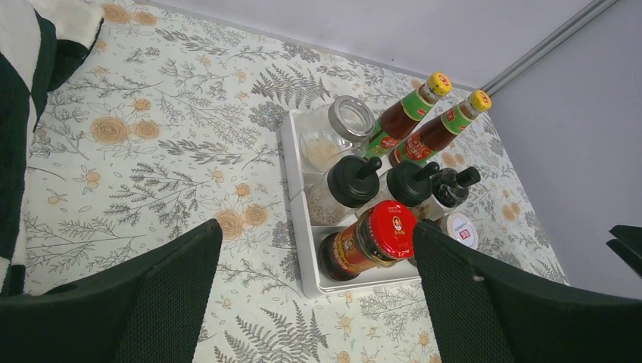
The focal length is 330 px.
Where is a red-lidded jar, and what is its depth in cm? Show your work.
Pixel: (371, 245)
Endpoints: (357, 220), (377, 266)
Size in the image = sqrt((377 - 357)^2 + (266 - 220)^2) = 50 px
Actual size: about 5.5 cm
Distance from the camera = focal length * actual size / size in the image = 330 * 5.5 / 50 = 36.3 cm
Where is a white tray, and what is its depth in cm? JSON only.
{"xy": [319, 285], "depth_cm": 38.7}
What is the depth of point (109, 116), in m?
0.40
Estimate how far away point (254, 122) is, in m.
0.50
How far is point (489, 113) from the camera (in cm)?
95.1
